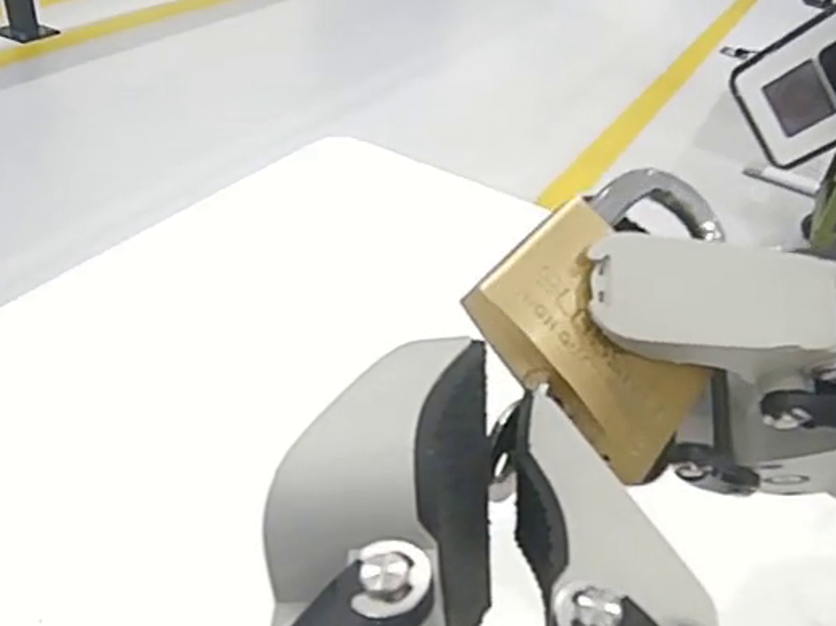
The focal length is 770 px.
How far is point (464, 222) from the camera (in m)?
0.639
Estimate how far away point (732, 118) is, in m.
2.801
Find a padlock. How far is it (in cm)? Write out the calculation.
Location: (538, 316)
Edges: (515, 250), (679, 423)
Size in the image = sqrt((679 - 515)^2 + (423 - 250)^2) = 238 px
Actual size: about 4.3 cm
Distance = focal length * actual size / size in the image = 770 * 4.3 / 238 = 13.9 cm
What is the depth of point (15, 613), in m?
0.325
